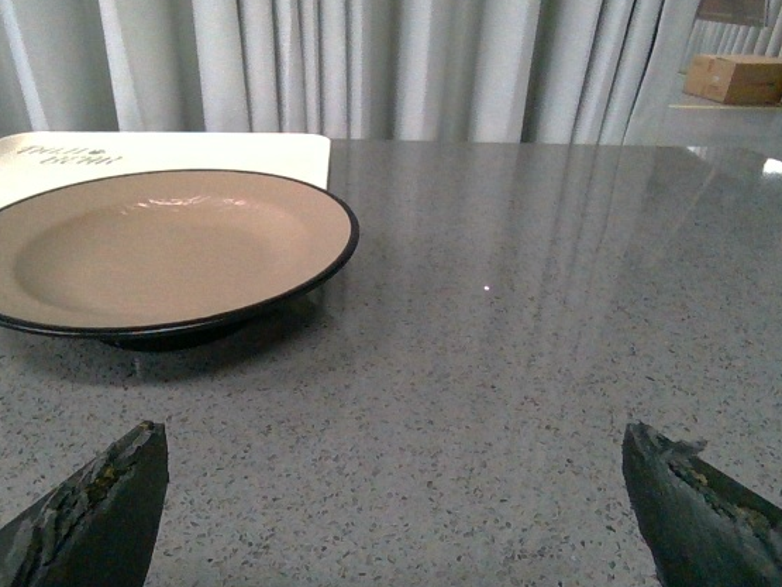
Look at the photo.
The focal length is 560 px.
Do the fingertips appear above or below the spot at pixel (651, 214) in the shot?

below

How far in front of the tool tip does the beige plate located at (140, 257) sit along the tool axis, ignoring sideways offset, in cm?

25

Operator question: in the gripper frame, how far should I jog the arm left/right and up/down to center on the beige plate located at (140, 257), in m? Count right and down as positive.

[-0.13, 0.08]

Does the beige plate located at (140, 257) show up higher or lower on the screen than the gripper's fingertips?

higher

